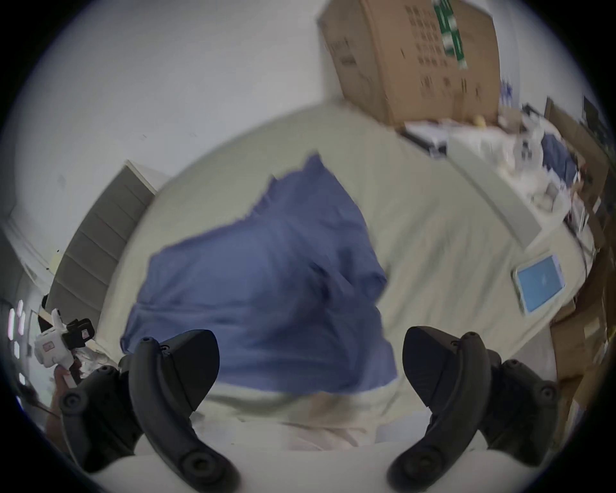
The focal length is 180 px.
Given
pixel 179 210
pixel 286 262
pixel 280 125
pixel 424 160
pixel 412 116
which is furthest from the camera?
pixel 280 125

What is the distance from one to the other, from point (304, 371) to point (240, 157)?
711 millimetres

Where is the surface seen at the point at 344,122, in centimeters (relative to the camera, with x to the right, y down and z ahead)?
(12.9, -43.6, 53.5)

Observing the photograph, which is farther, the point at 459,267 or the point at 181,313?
the point at 181,313

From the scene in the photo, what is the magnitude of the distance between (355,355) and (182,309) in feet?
1.085

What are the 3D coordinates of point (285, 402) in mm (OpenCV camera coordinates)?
(-29, 200, 177)

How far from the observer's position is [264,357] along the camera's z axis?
0.711 feet

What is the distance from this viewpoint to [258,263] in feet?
1.011

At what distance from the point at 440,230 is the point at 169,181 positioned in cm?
148.0

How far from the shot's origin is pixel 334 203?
0.326 metres

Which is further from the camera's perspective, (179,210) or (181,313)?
(179,210)

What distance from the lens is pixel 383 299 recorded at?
0.216m

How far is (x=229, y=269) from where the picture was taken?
12.72 inches

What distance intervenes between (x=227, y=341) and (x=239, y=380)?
6.5 centimetres

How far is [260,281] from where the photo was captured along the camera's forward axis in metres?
0.289

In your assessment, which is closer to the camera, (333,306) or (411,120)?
(333,306)

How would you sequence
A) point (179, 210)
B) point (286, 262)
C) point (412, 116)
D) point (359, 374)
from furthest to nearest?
point (179, 210), point (412, 116), point (286, 262), point (359, 374)

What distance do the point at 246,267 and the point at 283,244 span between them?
0.079 m

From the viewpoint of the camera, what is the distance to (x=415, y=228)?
0.253 metres

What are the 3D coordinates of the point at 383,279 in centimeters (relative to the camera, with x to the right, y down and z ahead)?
(10.2, 4.4, 22.9)

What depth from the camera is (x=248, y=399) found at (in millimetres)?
188

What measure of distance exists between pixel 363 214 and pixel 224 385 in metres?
0.358

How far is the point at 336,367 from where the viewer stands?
0.187m
